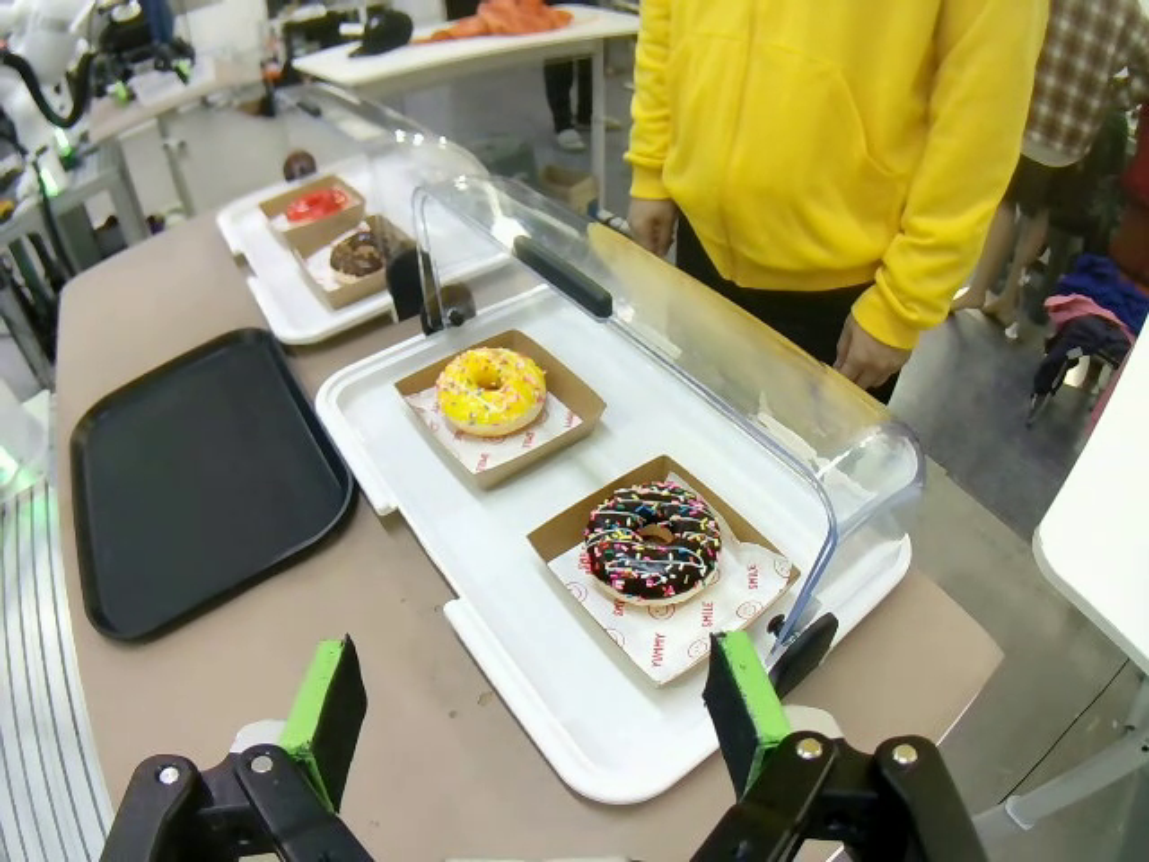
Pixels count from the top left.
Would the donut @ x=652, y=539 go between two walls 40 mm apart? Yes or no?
no
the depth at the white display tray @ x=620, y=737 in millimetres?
372
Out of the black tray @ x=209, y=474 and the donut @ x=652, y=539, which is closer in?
donut
